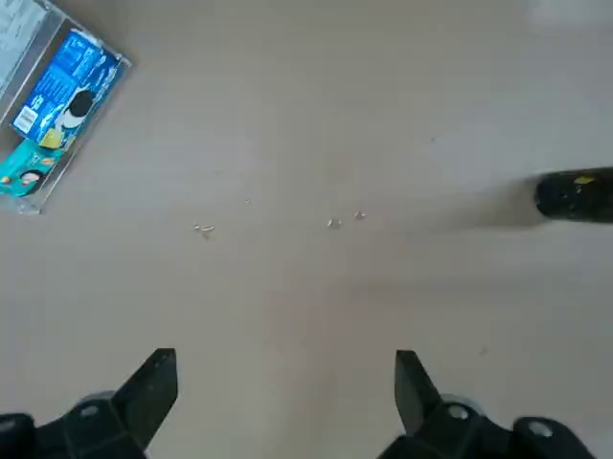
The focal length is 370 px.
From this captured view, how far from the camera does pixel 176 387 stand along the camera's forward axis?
0.478 ft

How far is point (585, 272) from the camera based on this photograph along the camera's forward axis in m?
0.675

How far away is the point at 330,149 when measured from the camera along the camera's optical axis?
642 mm

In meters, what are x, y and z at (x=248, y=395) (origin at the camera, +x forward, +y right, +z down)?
(0.688, -0.111, 0.299)

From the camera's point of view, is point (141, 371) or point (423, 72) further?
point (423, 72)

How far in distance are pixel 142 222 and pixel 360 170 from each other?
0.392 m

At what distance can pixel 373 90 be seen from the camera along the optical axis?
2.076ft

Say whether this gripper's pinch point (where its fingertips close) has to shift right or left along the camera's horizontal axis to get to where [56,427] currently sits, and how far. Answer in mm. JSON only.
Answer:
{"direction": "left", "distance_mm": 59}

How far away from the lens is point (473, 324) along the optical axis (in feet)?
2.237

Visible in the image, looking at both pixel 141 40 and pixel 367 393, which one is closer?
pixel 141 40

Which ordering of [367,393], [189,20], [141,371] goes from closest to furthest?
[141,371] → [189,20] → [367,393]

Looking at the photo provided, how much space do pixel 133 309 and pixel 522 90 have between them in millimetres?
786

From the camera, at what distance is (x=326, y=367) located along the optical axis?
68.5 centimetres

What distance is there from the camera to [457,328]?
0.682m

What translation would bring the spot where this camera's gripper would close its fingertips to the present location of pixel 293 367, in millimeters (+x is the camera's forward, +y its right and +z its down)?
(528, -19, 195)

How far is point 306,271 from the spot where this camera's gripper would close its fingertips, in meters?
0.509

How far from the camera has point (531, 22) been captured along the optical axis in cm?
62.5

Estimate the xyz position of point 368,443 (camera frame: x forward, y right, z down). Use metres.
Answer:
(0.703, 0.115, 0.398)

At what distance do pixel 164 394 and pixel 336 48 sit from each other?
623 millimetres

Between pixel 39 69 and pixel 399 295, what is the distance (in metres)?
0.683

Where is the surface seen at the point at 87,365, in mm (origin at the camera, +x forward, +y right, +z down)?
(675, -404, 241)

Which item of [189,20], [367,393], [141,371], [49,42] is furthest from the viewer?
[367,393]

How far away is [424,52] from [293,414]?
69.0cm

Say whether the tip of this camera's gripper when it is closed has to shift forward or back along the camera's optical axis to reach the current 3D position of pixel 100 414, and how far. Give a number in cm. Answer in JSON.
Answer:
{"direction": "back", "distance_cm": 6.1}

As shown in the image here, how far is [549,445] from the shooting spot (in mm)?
83

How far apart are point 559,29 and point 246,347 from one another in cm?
77.7

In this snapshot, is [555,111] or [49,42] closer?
[49,42]
